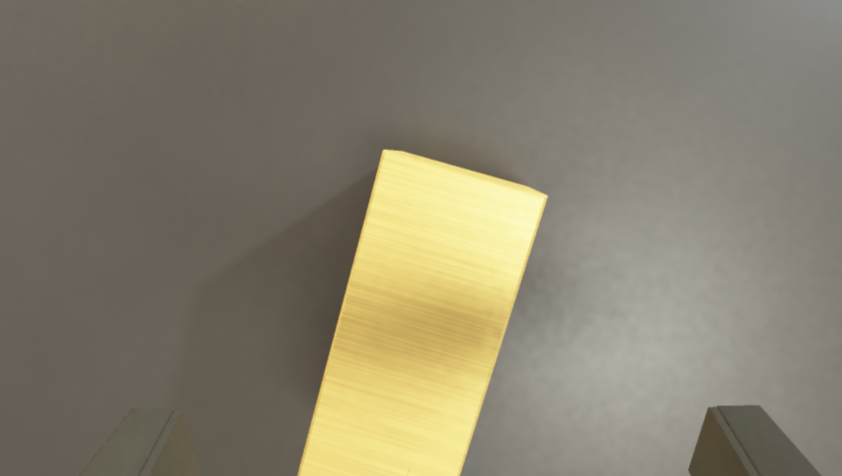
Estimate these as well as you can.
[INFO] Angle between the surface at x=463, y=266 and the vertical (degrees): 90
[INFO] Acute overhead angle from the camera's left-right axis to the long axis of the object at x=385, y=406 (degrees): 74
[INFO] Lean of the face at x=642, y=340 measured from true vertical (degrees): 90
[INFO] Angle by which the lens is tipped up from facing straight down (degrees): 9
